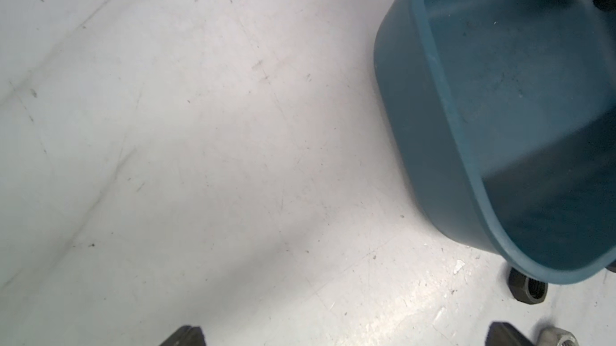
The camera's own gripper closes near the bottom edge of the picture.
the dark teal storage box located at (568, 116) ahead of fingertips along the gripper's pointing direction - 16 cm.
viewer distance to the silver nut located at (556, 341) - 19 cm.
vertical error from the gripper's centerline to the silver nut located at (556, 341), wrist view - Down: 10 cm.
L/R of the silver nut located at (556, 341) w.r.t. gripper - Right.
Wrist-cam up/down from the gripper's centerline toward the dark teal storage box located at (568, 116) - Up.
the dark teal storage box located at (568, 116) left or right of hand - Right.
